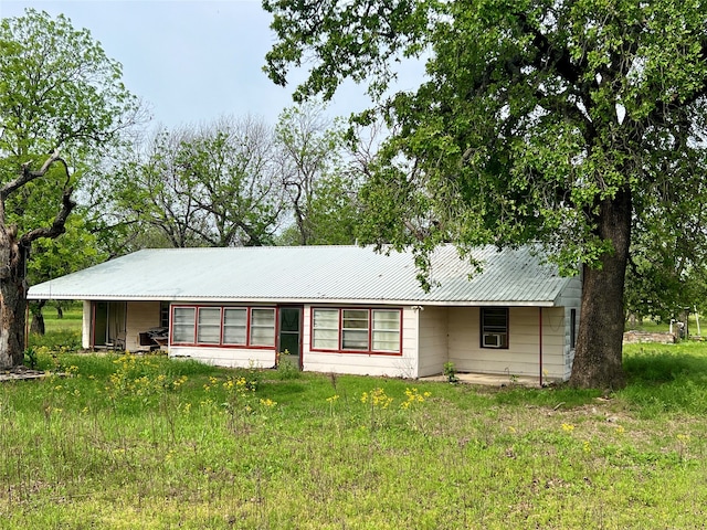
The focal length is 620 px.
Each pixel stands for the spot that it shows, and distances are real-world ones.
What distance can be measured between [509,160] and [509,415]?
5357 mm

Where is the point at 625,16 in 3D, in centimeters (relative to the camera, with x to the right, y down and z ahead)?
(455, -416, 1044)

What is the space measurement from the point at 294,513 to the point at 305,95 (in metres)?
10.6

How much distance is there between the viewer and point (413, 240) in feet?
45.5

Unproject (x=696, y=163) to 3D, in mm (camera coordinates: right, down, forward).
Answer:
(6969, -2054, 12688)

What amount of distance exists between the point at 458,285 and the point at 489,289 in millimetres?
1033

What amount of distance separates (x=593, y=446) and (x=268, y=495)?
4791 mm

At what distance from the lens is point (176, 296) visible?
20094 millimetres

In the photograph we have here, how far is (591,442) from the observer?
29.3 ft

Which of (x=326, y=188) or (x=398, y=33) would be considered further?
(x=326, y=188)

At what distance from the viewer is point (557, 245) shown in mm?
13672

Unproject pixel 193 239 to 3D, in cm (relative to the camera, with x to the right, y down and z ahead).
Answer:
(-1053, -171, 4119)

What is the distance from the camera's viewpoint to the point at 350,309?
18.0m

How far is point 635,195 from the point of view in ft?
46.0

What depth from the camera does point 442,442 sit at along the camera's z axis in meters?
8.59

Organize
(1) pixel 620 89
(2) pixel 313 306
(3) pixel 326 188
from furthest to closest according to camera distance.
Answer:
(3) pixel 326 188 > (2) pixel 313 306 > (1) pixel 620 89

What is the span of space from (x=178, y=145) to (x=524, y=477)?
37676mm

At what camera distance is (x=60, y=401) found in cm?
1105

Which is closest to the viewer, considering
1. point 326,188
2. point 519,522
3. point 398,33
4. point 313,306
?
point 519,522

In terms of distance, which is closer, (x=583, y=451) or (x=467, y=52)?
(x=583, y=451)

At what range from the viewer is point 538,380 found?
644 inches

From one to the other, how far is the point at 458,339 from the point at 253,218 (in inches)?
915

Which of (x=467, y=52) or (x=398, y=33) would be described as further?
(x=398, y=33)
